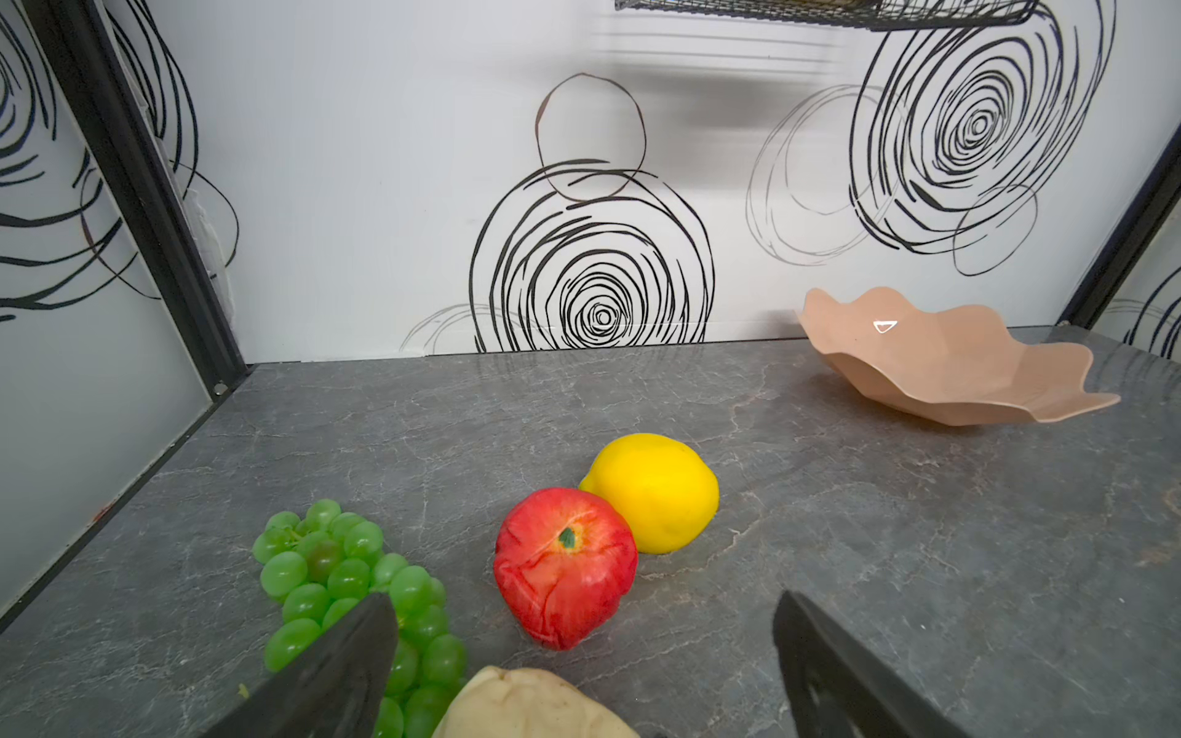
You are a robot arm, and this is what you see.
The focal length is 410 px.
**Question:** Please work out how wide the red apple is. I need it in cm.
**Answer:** 6.3

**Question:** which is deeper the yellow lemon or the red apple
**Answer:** yellow lemon

